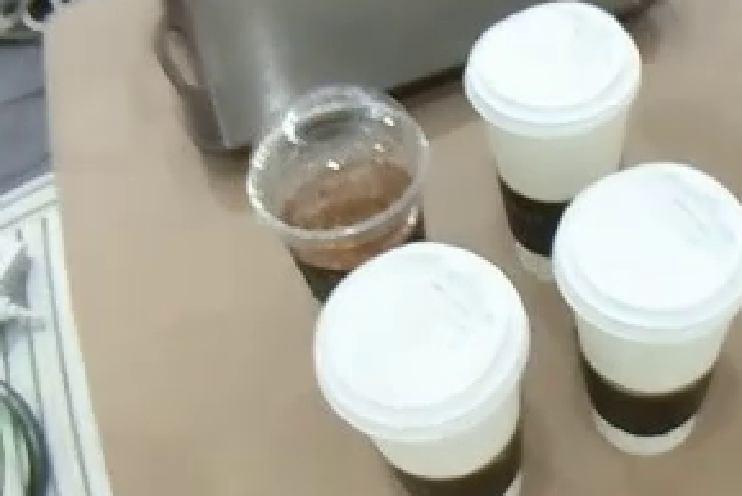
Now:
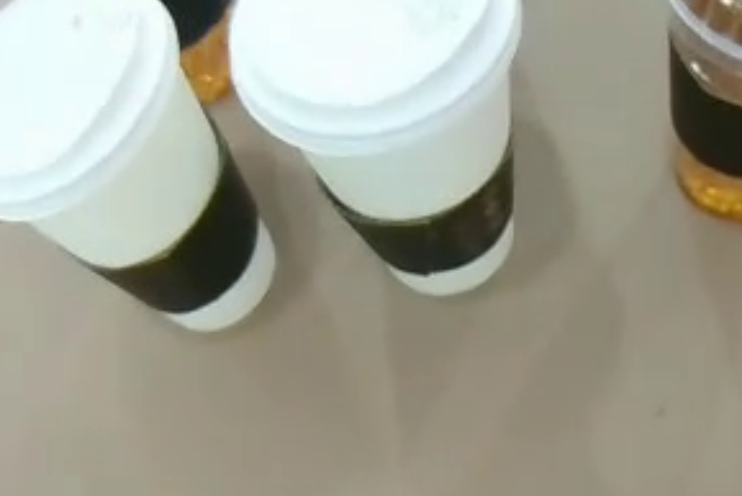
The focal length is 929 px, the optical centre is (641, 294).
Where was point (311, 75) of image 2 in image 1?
[651, 292]
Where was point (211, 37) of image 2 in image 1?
hidden
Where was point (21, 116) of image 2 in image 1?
[424, 359]
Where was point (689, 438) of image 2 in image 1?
out of view
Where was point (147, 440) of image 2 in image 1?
out of view
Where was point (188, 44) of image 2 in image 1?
hidden
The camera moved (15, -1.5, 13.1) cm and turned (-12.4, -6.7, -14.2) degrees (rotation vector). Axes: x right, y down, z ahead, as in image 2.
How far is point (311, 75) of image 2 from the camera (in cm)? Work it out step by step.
Same point in image 1: (651, 292)
Lens distortion: too large to triangulate
Estimated depth ≈ 24.2 cm
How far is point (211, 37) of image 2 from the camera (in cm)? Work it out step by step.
Same point in image 1: hidden, so can't triangulate
Estimated depth ≈ 38.7 cm
